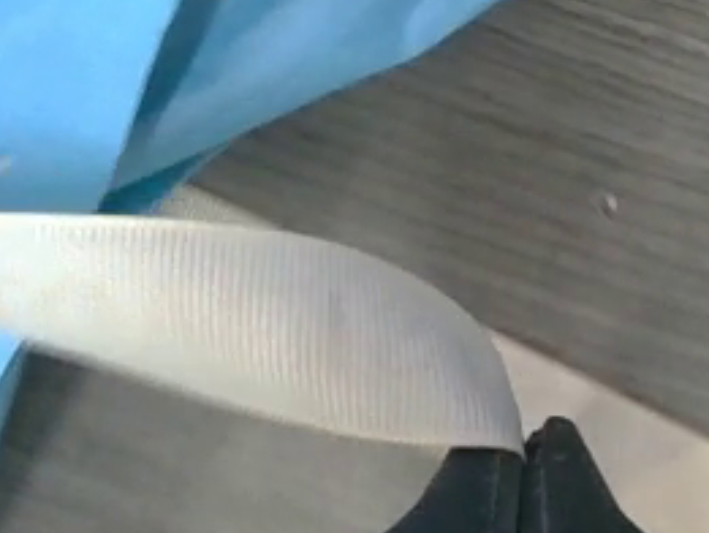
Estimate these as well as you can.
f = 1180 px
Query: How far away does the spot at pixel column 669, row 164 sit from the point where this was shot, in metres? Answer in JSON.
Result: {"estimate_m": 0.185}
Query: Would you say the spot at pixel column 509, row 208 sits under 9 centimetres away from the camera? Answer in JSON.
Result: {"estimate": false}
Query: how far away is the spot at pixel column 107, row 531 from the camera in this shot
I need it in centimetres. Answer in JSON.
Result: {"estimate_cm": 21.4}
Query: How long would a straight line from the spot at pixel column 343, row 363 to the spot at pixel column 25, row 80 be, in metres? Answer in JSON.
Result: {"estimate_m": 0.051}
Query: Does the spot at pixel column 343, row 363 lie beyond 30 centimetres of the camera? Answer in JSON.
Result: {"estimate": false}
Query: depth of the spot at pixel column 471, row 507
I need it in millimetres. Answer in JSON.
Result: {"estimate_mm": 107}
